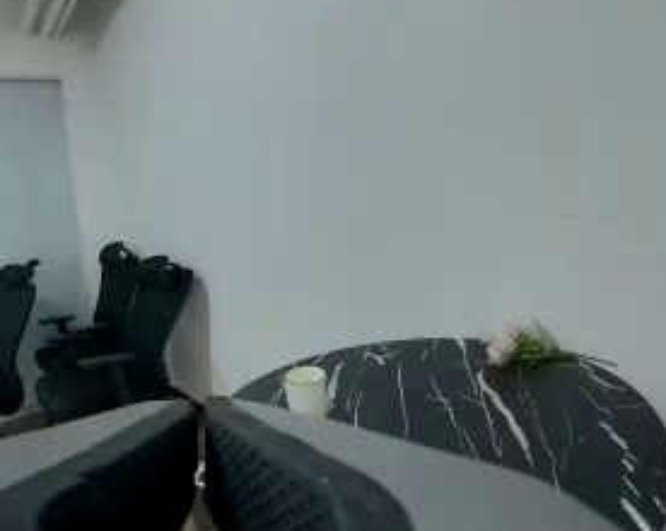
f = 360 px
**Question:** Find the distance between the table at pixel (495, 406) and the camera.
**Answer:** ~76.8 cm

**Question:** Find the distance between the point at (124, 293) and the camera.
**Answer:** ~212.3 cm

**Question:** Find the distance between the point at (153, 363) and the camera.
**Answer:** ~172.3 cm

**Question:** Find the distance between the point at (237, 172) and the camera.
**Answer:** ~152.7 cm

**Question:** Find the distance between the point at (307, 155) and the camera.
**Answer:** ~129.7 cm

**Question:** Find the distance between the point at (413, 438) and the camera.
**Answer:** ~71.3 cm

